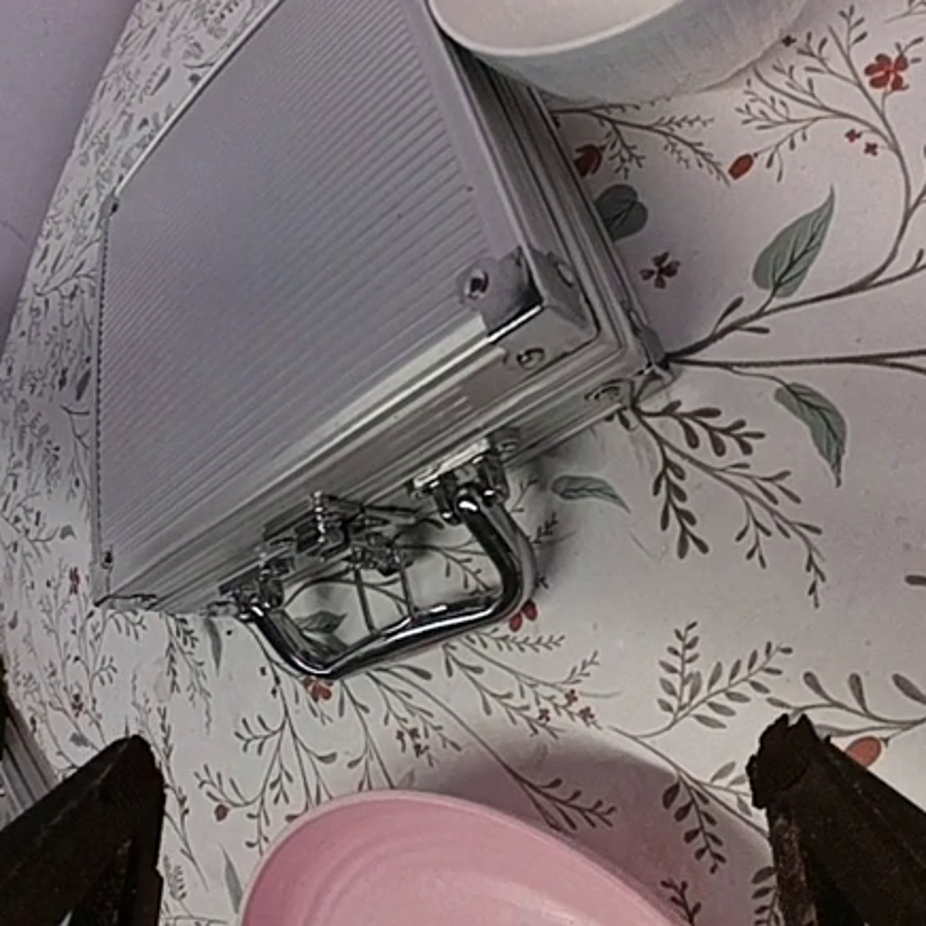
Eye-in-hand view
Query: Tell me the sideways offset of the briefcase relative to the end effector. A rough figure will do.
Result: left 2 cm
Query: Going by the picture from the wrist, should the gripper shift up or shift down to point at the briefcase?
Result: up
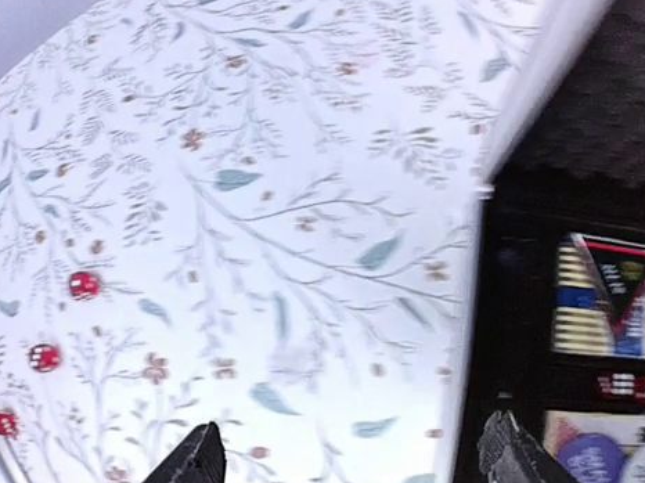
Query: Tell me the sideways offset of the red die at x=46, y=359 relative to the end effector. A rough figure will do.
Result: left 21 cm
